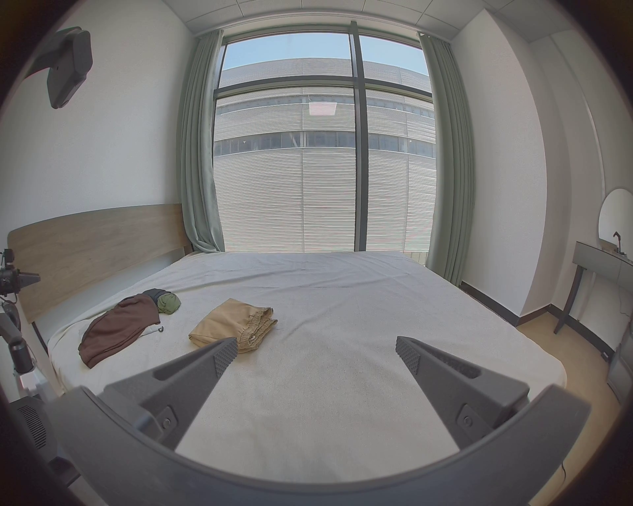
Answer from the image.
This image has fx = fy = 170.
Prompt: What is the distance between the camera and the spot at pixel (189,267)? A rough figure will do.
Response: Close to 1.1 m.

Prompt: Say the depth of the spot at pixel (178,166). A rough figure will do.
Response: About 1.2 m from the camera.

Prompt: How far is the spot at pixel (386,236) from where the picture was taken? A rough figure will do.
Response: It's 1.5 m away.

Prompt: What distance separates the spot at pixel (339,302) from the camera? A rough figure will do.
Response: I'd estimate 0.7 m.

Prompt: The spot at pixel (291,224) — depth? A rough figure will do.
Response: Close to 1.6 m.

Prompt: Along the viewing direction, how far away is the spot at pixel (299,156)? A rough figure will do.
Response: Somewhere near 1.4 m.

Prompt: Could you tell me how far apart the spot at pixel (339,302) and the spot at pixel (178,166) really are? A rough figure will do.
Response: Roughly 1.7 m.

Prompt: Tell me how far into the scene the spot at pixel (435,234) sits, measured from the camera. A rough figure will do.
Response: It's roughly 1.4 m from the lens.

